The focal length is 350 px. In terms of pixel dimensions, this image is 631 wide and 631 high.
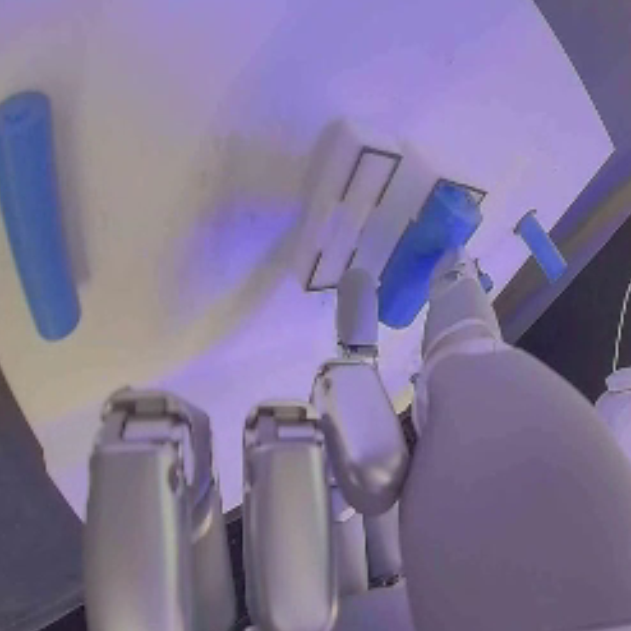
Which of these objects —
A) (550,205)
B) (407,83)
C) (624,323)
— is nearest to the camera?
(407,83)

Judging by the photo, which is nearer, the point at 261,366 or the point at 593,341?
the point at 261,366

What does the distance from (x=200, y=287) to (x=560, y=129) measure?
208mm

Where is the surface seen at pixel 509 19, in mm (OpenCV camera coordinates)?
(65, -95, 102)

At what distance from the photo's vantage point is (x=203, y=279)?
0.418ft

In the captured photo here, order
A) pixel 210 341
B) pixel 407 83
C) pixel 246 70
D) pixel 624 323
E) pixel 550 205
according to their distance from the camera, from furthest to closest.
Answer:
1. pixel 624 323
2. pixel 550 205
3. pixel 210 341
4. pixel 407 83
5. pixel 246 70

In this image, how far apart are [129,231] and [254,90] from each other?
47 mm

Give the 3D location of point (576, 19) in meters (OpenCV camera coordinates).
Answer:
(0.107, -0.118, 0.109)

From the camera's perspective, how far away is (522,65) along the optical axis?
4.72 inches

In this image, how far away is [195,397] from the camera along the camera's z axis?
0.172 metres

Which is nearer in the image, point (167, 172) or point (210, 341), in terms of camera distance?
point (167, 172)

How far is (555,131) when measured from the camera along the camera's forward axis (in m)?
0.165

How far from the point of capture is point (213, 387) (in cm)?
17.6

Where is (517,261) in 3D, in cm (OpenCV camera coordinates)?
(18.6, -4.6, 28.7)

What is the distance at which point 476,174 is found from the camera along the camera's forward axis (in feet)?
0.534

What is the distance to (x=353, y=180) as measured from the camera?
0.114 m

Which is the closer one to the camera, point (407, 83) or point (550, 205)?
point (407, 83)

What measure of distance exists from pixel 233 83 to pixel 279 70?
0.013m

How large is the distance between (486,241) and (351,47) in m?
0.168

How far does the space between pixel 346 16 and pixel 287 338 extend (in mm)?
126

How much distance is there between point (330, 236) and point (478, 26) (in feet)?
0.271

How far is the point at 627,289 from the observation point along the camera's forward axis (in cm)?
46.9

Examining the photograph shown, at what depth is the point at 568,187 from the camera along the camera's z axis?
0.229 meters
